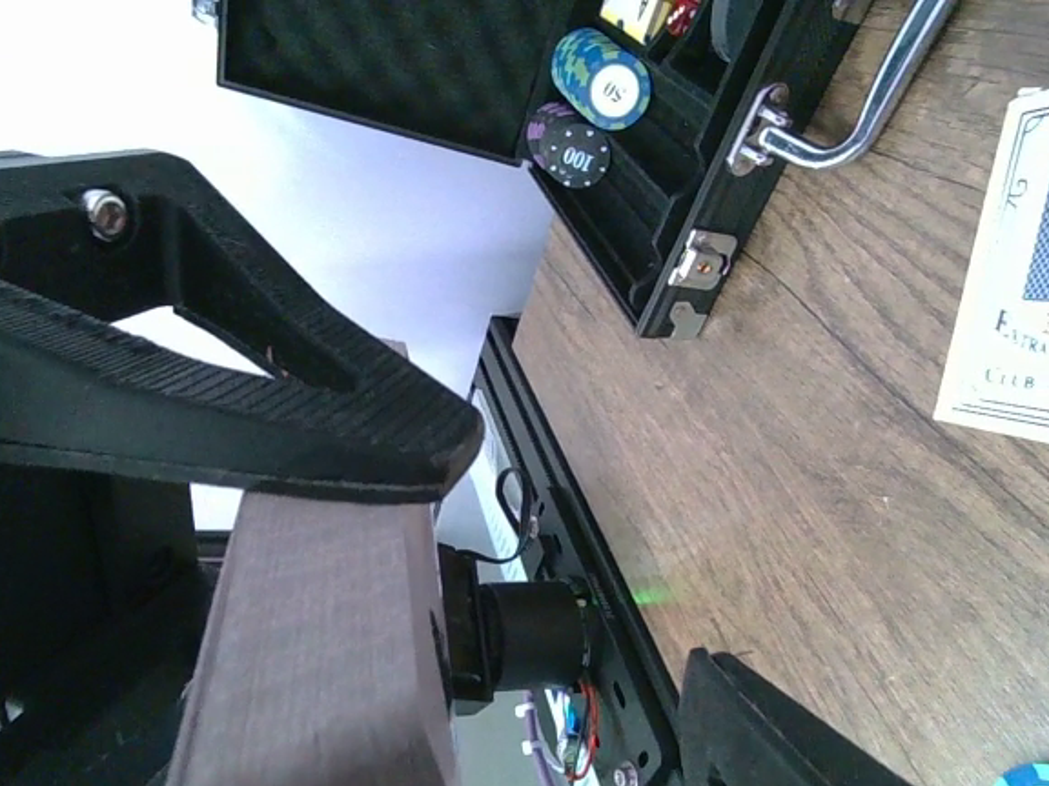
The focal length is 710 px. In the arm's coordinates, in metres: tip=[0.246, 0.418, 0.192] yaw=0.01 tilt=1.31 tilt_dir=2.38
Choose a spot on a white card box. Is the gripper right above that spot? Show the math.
White card box: at (1008, 273)
Where the gripper would land: right of the image
Error right in the image: about -0.016 m
Error up in the image: about 0.103 m
Image right, in the arm's axes = (cos(yaw), sin(yaw)) = (cos(0.01), sin(0.01)) = (1.000, 0.010)
Image up, in the arm's axes = (-sin(yaw), cos(yaw)) = (-0.010, 1.000)
Move = error right * image right + error up * image up = -0.016 * (1.000, 0.010) + 0.103 * (-0.010, 1.000) = (-0.017, 0.103) m
Goal = tip + move = (0.246, 0.418) + (-0.017, 0.103) = (0.229, 0.521) m
Length of the move = sqrt((-0.017)^2 + 0.103^2) = 0.104 m
Lined up (within 0.02 m)? 0.104 >= 0.02, so no
